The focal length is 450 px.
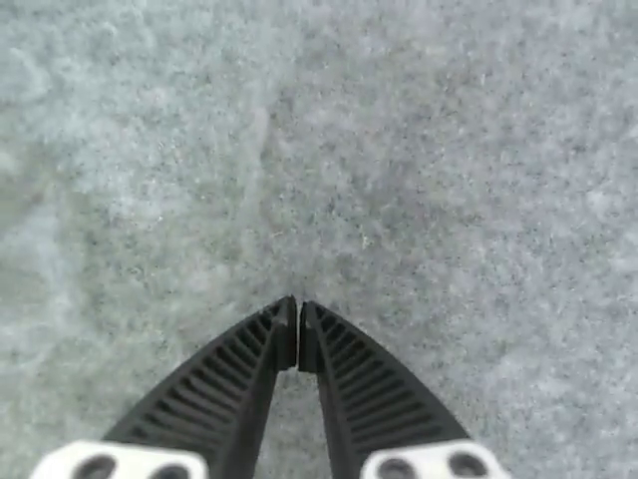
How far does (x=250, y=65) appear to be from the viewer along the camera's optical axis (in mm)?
159

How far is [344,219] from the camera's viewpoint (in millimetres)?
152

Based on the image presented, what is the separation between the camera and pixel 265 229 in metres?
0.148

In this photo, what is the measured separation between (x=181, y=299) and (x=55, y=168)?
0.059 meters

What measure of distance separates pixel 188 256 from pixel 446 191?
90mm

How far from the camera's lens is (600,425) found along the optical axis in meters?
0.151

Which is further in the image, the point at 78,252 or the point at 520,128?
the point at 520,128

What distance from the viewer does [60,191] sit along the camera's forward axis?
14.3 centimetres

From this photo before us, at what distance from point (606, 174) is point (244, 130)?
0.134m

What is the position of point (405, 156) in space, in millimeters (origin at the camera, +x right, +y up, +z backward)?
(27, 30, -159)

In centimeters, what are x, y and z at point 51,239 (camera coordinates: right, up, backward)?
(-8.5, 0.0, -13.9)

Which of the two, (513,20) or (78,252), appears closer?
(78,252)

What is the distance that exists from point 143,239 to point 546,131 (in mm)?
148

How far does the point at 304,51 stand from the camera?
16.3cm

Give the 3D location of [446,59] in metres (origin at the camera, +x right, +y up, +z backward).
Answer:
(0.044, 0.068, -0.169)

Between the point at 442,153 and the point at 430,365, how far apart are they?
0.243 ft

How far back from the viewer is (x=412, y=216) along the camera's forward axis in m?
0.155

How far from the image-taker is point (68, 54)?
0.151 meters

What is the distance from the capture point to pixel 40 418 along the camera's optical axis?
0.425 ft

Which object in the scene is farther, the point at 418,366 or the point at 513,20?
the point at 513,20

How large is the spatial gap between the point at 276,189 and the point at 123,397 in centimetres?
7.9
